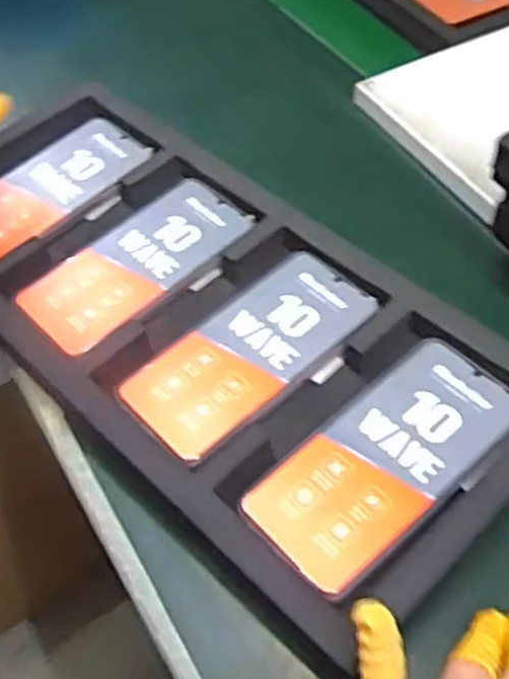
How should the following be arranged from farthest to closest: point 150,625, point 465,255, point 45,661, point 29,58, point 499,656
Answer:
1. point 45,661
2. point 29,58
3. point 465,255
4. point 150,625
5. point 499,656

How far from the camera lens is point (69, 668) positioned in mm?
1096

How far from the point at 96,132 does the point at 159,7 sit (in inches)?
8.52

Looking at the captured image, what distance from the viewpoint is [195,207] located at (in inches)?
23.16

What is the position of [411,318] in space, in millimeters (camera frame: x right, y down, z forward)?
(101, -13, 510)

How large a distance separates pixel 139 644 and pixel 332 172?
761mm

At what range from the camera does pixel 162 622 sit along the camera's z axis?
429 millimetres

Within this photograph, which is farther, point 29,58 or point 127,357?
point 29,58

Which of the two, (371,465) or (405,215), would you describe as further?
(405,215)

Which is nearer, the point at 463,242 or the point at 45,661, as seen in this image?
the point at 463,242

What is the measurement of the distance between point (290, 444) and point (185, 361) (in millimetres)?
90

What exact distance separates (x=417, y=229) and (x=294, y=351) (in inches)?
7.06

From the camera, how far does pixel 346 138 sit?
2.218ft

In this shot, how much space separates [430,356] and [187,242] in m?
0.194

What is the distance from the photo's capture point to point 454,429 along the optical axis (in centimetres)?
46.6

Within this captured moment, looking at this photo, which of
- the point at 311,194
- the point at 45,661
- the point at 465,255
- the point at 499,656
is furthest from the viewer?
the point at 45,661

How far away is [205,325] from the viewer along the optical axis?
52.3 cm

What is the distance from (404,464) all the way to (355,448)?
0.096 ft

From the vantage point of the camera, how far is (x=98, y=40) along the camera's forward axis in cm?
78.4

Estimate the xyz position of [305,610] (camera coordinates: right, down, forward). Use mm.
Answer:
(26, 140, 407)

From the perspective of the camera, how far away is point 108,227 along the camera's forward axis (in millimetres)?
587

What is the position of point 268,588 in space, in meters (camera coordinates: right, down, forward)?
(0.007, 0.130, 0.410)

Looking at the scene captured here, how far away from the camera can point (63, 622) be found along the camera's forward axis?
3.751ft
